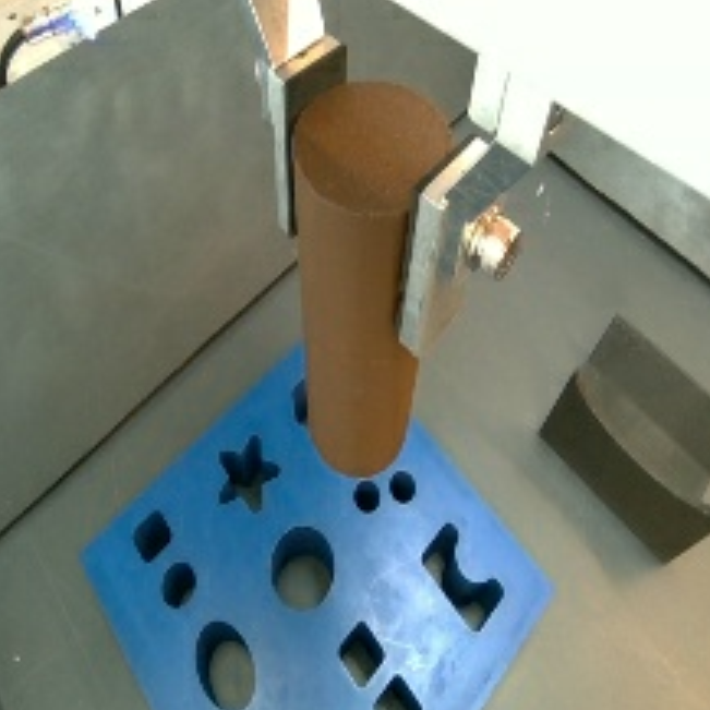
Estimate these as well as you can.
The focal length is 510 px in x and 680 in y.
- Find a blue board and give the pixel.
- (145, 557)
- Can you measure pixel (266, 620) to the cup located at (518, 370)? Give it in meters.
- This photo doesn't show any cup.
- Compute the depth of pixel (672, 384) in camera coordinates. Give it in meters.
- Depth: 0.437 m.
